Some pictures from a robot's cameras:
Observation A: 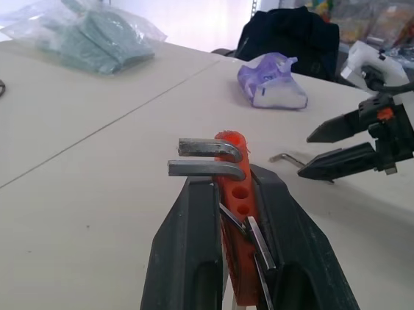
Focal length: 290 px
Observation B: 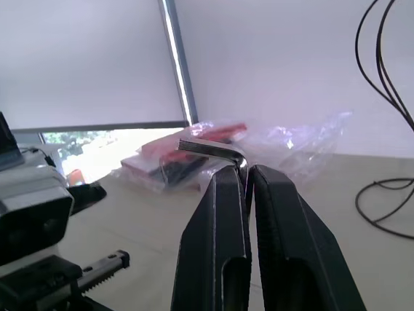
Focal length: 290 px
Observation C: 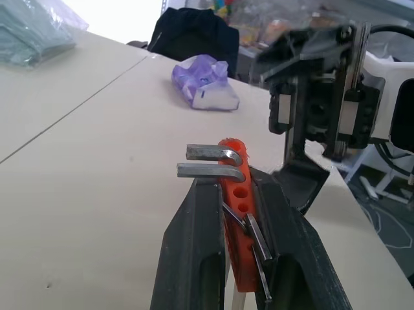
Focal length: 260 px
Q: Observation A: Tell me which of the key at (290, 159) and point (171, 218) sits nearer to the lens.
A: point (171, 218)
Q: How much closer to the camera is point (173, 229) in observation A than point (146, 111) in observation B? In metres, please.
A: 0.902 m
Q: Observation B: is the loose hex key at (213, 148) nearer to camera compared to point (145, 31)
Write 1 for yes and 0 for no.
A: 1
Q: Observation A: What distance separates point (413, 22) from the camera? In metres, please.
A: approx. 1.306 m
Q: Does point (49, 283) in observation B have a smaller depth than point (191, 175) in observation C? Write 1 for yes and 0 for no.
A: 0
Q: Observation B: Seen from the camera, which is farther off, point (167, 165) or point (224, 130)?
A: point (224, 130)
